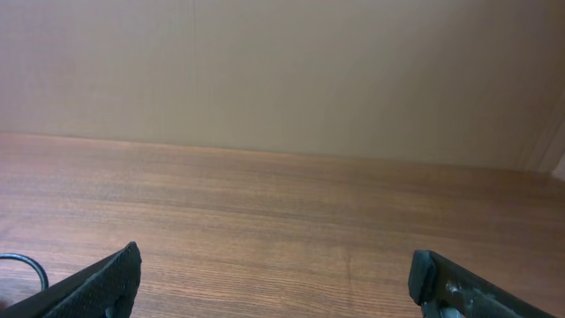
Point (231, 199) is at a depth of 461mm.
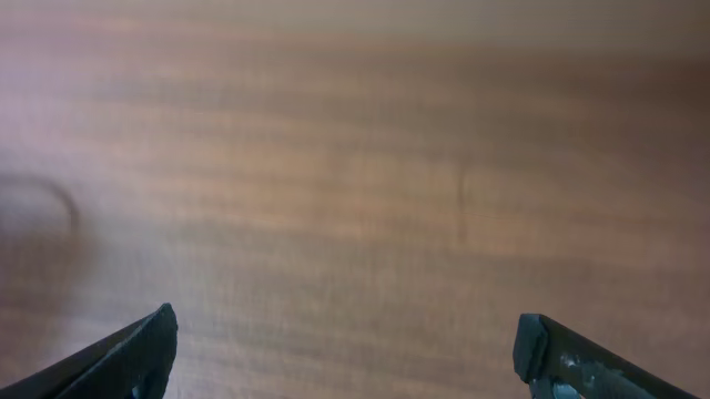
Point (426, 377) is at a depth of 190mm.
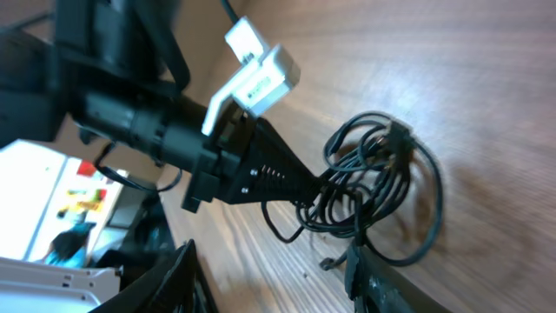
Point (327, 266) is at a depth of 330mm.
